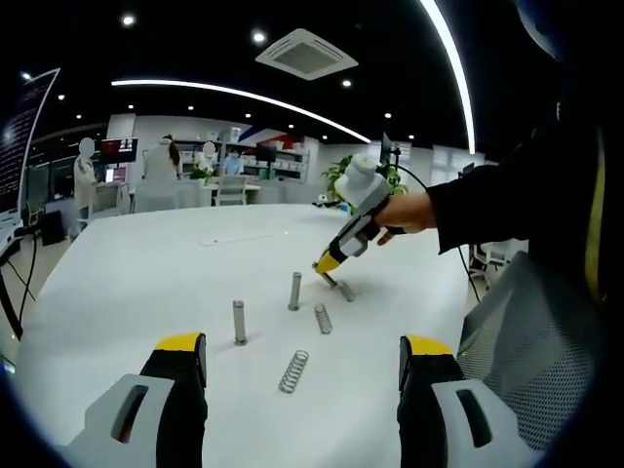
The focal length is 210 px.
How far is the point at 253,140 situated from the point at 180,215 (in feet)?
20.197

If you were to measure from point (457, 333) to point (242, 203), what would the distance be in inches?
131.17

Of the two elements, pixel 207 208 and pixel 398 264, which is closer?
pixel 398 264

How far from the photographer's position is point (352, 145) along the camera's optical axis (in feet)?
19.278

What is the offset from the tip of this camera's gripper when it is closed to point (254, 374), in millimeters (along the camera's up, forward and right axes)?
(-77, 57, -57)

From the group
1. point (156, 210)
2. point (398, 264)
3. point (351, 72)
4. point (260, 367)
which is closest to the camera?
point (260, 367)

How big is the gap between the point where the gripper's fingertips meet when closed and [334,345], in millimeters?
138

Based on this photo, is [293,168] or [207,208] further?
[293,168]

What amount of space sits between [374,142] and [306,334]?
648.9cm

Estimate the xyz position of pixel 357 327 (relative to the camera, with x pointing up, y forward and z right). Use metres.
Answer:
(-0.122, 0.268, 0.070)

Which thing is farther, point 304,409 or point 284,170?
point 284,170

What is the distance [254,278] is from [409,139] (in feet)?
19.581

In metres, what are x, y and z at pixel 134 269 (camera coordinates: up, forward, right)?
(-0.058, 0.309, -0.357)

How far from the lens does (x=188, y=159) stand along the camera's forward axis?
4.423m

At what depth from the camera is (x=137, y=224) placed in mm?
605

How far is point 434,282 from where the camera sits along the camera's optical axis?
0.433 meters

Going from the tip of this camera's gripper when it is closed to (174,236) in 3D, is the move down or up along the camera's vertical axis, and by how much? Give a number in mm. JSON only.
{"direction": "up", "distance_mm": 73}

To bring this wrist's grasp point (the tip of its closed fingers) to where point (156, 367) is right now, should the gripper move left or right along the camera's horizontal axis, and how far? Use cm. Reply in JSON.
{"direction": "left", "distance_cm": 6.8}

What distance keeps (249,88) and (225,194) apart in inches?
92.27

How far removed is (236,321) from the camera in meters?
0.201

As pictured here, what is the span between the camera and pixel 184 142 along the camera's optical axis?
13.957 ft

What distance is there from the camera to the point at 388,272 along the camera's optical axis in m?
0.471

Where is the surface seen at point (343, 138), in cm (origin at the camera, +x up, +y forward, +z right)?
(321.0, 583.8, 112.9)

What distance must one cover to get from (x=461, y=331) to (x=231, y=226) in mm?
736

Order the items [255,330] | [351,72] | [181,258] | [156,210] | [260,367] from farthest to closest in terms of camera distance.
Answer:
[351,72] → [156,210] → [181,258] → [255,330] → [260,367]

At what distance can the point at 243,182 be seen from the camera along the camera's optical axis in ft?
10.260

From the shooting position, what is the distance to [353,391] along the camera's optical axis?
0.163 metres
